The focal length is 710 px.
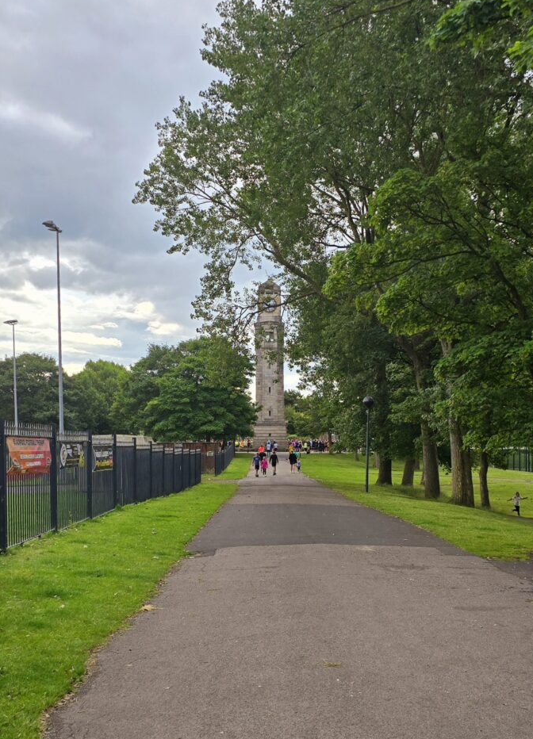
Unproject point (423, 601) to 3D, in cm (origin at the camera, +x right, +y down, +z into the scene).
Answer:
(168, 249, 765)

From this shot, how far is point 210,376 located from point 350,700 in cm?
2663

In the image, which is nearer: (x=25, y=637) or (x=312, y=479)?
(x=25, y=637)

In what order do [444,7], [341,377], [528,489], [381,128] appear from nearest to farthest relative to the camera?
[444,7] < [381,128] < [341,377] < [528,489]

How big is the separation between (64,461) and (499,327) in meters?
9.81

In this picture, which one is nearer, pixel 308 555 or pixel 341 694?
pixel 341 694

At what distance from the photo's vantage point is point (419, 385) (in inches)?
1097

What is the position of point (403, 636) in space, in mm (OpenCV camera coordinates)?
(1193, 2328, 6210)

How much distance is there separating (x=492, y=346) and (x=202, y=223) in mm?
16061

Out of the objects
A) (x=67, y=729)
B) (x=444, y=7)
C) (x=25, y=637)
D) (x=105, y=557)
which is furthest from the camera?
(x=444, y=7)

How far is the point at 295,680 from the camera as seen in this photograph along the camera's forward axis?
5002 mm

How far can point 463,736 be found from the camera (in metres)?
4.00

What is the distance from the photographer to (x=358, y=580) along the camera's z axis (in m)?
8.85

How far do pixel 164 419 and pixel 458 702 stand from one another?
58357 millimetres

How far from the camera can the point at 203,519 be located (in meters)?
16.7

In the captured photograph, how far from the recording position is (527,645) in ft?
19.4

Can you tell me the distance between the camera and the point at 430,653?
5675mm

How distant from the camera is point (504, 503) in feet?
121

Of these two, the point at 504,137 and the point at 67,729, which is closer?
the point at 67,729

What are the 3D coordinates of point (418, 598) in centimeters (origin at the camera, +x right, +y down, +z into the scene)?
(167, 251, 781)

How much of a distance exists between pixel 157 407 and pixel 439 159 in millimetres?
44556

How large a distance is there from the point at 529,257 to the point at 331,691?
521 inches

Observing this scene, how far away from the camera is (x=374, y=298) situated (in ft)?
80.4
